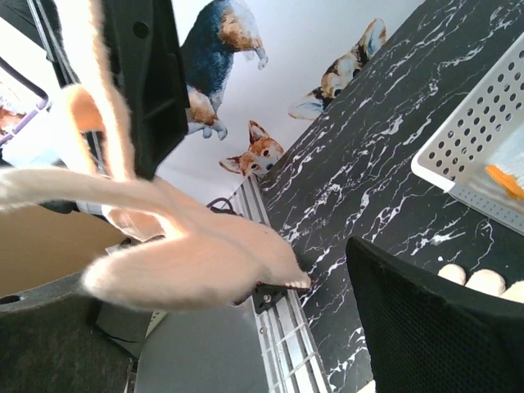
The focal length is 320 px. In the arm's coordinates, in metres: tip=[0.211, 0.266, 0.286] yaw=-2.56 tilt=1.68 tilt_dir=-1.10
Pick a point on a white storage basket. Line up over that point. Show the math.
White storage basket: pixel (483, 131)
Spot straight below the gripper: (489, 390)
Offset right in the picture ~ 0.129 m
Offset up in the picture ~ 0.222 m
Picture right, in the arm's axes = (cos(yaw), sin(yaw)) = (cos(-2.56), sin(-2.56)) = (-0.836, -0.549)
Picture up, in the arm's axes = (-sin(yaw), cos(yaw)) = (0.549, -0.836)
Move = offset right * picture right + offset up * picture up = 0.129 * (-0.836, -0.549) + 0.222 * (0.549, -0.836) = (0.014, -0.256) m
Goal = tip + move = (0.211, 0.266) + (0.014, -0.256) = (0.225, 0.010) m
Distance to move = sqrt(0.014**2 + (-0.256)**2) = 0.256 m
Lined up before moving (within 0.02 m)? 0.256 >= 0.02, so no
